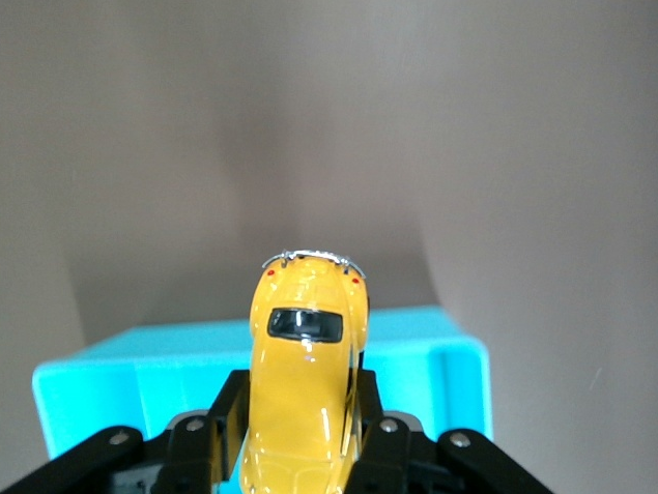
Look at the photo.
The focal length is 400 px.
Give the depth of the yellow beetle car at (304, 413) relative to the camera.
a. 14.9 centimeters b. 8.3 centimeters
a
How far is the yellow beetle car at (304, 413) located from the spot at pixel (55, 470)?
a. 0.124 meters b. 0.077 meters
b
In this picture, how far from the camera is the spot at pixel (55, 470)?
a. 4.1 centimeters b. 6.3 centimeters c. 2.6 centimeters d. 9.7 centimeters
d
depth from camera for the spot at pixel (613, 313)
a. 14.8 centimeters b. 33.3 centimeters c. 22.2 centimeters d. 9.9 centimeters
b
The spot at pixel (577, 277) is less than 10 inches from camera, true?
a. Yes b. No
b
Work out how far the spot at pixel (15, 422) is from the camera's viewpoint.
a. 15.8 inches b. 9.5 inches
a
